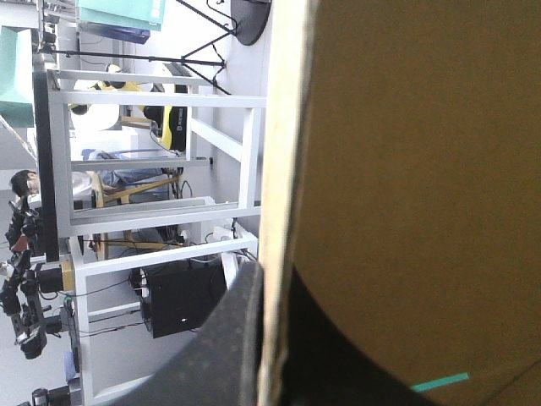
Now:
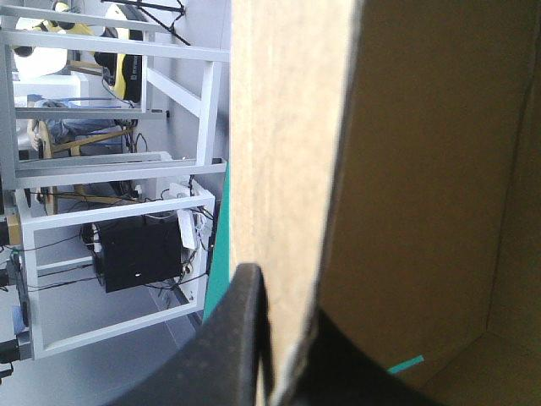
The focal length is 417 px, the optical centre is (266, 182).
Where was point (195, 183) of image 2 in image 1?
[238, 226]
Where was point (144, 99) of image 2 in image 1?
[189, 148]
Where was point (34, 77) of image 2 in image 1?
[89, 134]
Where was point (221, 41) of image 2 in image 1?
[260, 90]
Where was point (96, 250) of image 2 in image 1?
[144, 295]
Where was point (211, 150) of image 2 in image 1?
[253, 193]
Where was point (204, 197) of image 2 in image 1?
[247, 239]
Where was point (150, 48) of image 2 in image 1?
[194, 99]
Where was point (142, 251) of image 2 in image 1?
[187, 296]
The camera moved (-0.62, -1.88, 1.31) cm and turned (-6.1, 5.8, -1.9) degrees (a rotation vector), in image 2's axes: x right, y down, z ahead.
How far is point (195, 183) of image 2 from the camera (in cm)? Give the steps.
Match in image 1: (238, 226)
Lens distortion: small
Corrected for the turn = (238, 226) rotated by (6.1, -5.8, 1.9) degrees = (195, 180)
Shift in y = 180 - 183 = -3 px, too small to triangulate
Estimated depth: about 271.2 cm
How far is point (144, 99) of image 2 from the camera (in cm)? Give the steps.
Match in image 1: (189, 148)
Lens distortion: small
Corrected for the turn = (189, 148) rotated by (6.1, -5.8, 1.9) degrees = (145, 98)
Shift in x = 145 - 144 = 1 px, too small to triangulate
Estimated depth: about 352.2 cm
